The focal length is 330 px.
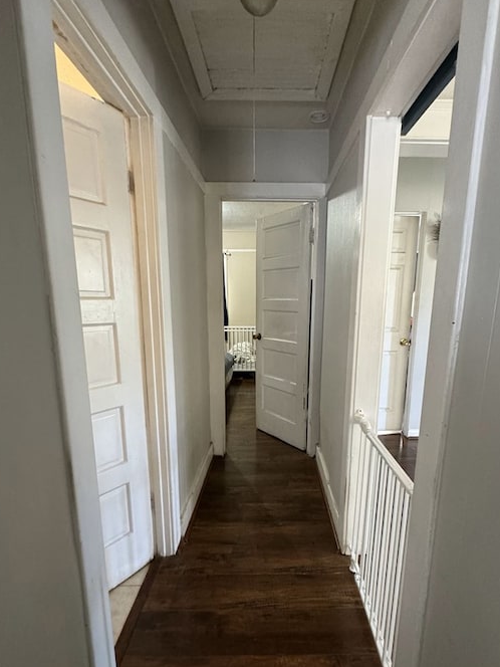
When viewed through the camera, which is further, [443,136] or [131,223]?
[443,136]

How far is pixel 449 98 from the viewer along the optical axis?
223 cm

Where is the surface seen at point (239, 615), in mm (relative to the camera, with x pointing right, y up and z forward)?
(-45, -1271, 1336)

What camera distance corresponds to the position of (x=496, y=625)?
0.50 meters

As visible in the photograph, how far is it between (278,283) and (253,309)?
10.9ft

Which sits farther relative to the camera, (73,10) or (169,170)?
(169,170)

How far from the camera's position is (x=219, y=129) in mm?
2736

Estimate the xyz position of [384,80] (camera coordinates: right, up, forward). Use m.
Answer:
(0.50, 0.91, 1.27)

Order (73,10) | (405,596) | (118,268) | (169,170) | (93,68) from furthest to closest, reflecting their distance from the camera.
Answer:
1. (169,170)
2. (118,268)
3. (93,68)
4. (73,10)
5. (405,596)

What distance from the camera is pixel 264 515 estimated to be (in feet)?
6.66

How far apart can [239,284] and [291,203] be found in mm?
3467

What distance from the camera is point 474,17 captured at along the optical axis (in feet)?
2.27

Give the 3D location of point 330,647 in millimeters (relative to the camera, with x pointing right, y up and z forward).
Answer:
(332, -1290, 1175)

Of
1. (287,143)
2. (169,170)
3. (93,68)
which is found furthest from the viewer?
(287,143)

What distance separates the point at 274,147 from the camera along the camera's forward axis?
2.70 metres

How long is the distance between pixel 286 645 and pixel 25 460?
128cm

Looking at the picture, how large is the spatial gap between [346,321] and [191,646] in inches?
65.1

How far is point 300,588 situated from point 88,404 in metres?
1.37

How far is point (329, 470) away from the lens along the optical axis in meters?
2.15

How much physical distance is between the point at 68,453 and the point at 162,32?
1.87 metres

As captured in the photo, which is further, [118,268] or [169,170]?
[169,170]

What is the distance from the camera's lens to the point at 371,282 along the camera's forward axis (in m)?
1.56

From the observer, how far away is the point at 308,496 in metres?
2.22
